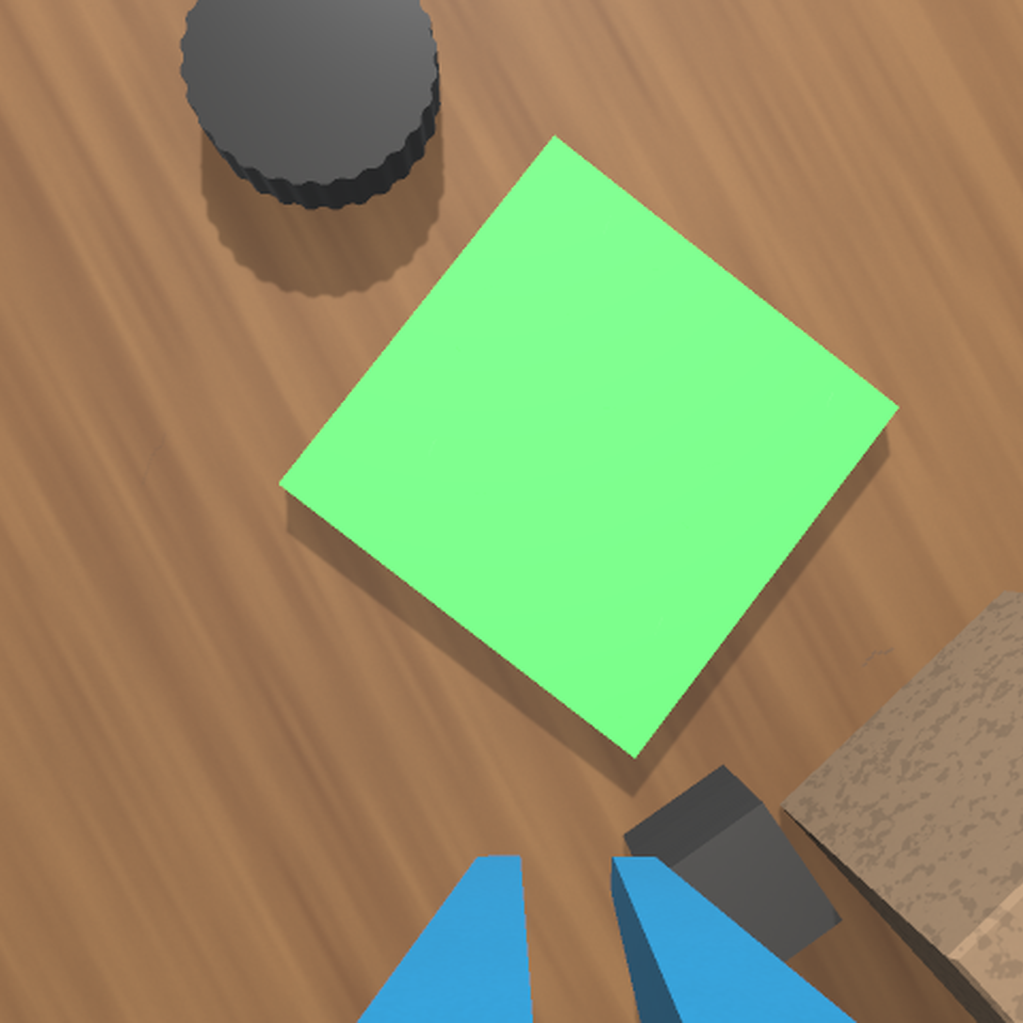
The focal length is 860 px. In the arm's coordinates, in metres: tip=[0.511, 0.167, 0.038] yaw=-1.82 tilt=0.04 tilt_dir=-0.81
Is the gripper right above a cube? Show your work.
Cube: pixel (738, 862)
Spot straight below the gripper: (541, 773)
Offset right in the image ≈ 0.033 m
Offset up in the image ≈ -0.009 m
Image right, in the arm's axes = (cos(yaw), sin(yaw)) = (cos(-1.82), sin(-1.82)) = (-0.247, -0.969)
Image up, in the arm's axes = (-sin(yaw), cos(yaw)) = (0.969, -0.247)
Move = offset right × image right + offset up × image up = 0.033 × (-0.247, -0.969) + (-0.009) × (0.969, -0.247) = (-0.017, -0.030) m
Goal = tip + move = (0.511, 0.167) + (-0.017, -0.030) = (0.494, 0.137) m
Distance to move = √((-0.017)² + (-0.030)²) = 0.034 m
Lined up (within 0.02 m)? 0.034 ≥ 0.02, so no
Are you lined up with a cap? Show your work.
Cap: pixel (314, 92)
Spot straight below the gripper: (541, 773)
Offset right in the image ≈ -0.045 m
Offset up in the image ≈ 0.134 m
Image right, in the arm's axes = (cos(yaw), sin(yaw)) = (cos(-1.82), sin(-1.82)) = (-0.247, -0.969)
Image up, in the arm's axes = (-sin(yaw), cos(yaw)) = (0.969, -0.247)
Move = offset right × image right + offset up × image up = -0.045 × (-0.247, -0.969) + 0.134 × (0.969, -0.247) = (0.141, 0.011) m
Goal = tip + move = (0.511, 0.167) + (0.141, 0.011) = (0.652, 0.178) m
Distance to move = √(0.141² + 0.011²) = 0.141 m
Lined up (within 0.02 m)? 0.141 ≥ 0.02, so no
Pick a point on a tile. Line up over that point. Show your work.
Tile: pixel (591, 446)
Spot straight below the gripper: (541, 773)
Offset right in the image ≈ 0.009 m
Offset up in the image ≈ 0.067 m
Image right, in the arm's axes = (cos(yaw), sin(yaw)) = (cos(-1.82), sin(-1.82)) = (-0.247, -0.969)
Image up, in the arm's axes = (-sin(yaw), cos(yaw)) = (0.969, -0.247)
Move = offset right × image right + offset up × image up = 0.009 × (-0.247, -0.969) + 0.067 × (0.969, -0.247) = (0.063, -0.025) m
Goal = tip + move = (0.511, 0.167) + (0.063, -0.025) = (0.574, 0.142) m
Distance to move = √(0.063² + (-0.025)²) = 0.068 m
Lined up already (within 0.02 m)? 0.068 ≥ 0.02, so no
